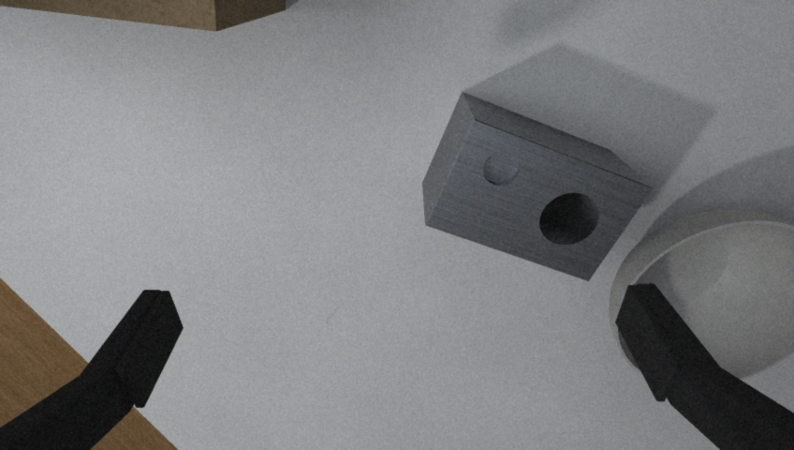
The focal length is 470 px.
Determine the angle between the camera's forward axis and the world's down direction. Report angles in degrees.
28 degrees

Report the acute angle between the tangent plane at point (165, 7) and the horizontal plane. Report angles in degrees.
0 degrees

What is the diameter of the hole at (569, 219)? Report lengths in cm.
2.3 cm

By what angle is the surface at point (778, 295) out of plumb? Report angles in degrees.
28 degrees

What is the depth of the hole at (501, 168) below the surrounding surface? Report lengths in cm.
0.3 cm

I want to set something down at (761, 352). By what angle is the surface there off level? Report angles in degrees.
80 degrees

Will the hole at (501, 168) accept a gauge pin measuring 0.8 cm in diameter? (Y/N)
Y

